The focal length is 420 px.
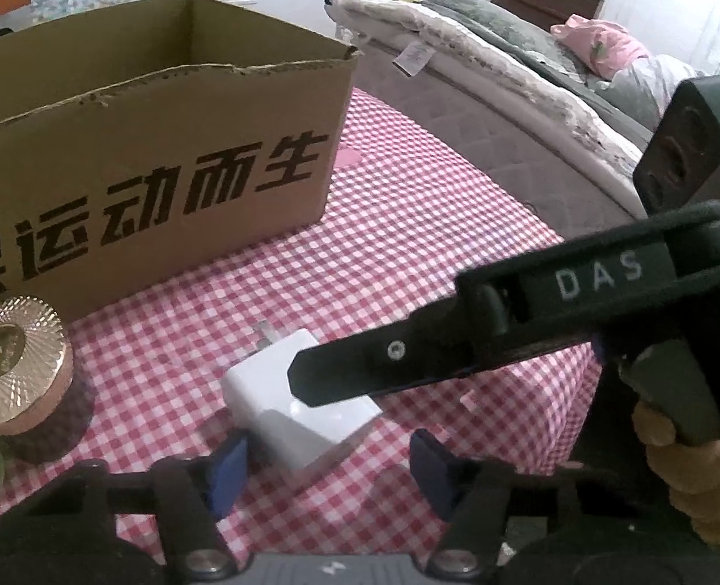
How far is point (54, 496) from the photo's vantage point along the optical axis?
0.215ft

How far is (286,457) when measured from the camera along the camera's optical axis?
0.436 ft

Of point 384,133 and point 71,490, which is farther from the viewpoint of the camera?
point 384,133

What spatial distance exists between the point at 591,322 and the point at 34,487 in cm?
19.7

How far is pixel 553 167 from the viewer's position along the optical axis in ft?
1.791

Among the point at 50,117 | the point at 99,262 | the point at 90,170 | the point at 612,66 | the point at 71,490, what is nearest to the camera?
the point at 71,490

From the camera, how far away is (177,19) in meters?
0.276

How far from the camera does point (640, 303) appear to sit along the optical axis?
0.074 meters

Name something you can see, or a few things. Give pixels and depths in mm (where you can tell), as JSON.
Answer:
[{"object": "gold-lidded dark jar", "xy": [17, 372], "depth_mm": 110}, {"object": "white plug charger", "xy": [300, 406]}, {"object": "red-checked tablecloth", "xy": [414, 247], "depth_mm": 266}, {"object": "open cardboard box", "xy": [102, 168], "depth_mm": 136}]

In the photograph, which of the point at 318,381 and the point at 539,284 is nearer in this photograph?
the point at 539,284

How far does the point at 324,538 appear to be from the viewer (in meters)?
0.139

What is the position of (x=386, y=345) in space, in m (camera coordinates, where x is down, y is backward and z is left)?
(0.014, -0.114, -0.007)

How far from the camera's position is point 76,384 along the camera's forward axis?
0.133 m

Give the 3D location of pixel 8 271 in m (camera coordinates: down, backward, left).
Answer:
(-0.014, -0.129, 0.143)

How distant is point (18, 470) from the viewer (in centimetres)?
12.2

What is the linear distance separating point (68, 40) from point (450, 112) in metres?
0.562

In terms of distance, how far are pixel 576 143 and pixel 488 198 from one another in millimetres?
266

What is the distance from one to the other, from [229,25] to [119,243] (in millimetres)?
190
